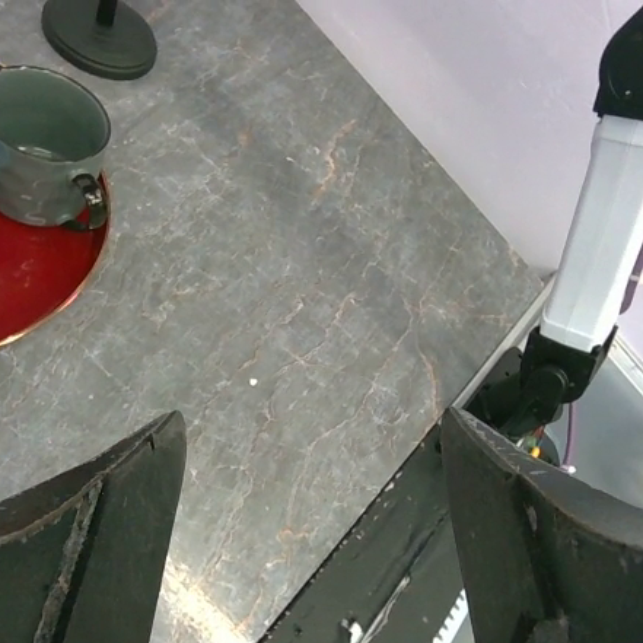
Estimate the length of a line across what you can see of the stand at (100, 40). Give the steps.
Physical size ≈ 10.9 cm
Endpoints: (47, 40), (155, 40)
Size in the image = 155 - 47 = 108 px
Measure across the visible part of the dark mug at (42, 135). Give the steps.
Physical size ≈ 11.5 cm
Endpoints: (42, 69), (42, 225)
Size in the image = 225 - 69 = 156 px
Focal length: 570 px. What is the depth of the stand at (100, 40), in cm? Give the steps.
Depth = focal length × physical size / size in the image = 570 × 10.9 / 108 = 57.5 cm
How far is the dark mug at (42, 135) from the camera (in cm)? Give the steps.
Depth = focal length × physical size / size in the image = 570 × 11.5 / 156 = 42.0 cm
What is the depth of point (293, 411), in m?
0.511
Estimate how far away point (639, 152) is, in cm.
40.5
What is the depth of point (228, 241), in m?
0.558
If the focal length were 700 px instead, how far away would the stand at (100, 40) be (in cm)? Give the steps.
Depth = focal length × physical size / size in the image = 700 × 10.9 / 108 = 70.6 cm
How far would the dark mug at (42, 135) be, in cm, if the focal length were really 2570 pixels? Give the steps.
Depth = focal length × physical size / size in the image = 2570 × 11.5 / 156 = 189.5 cm
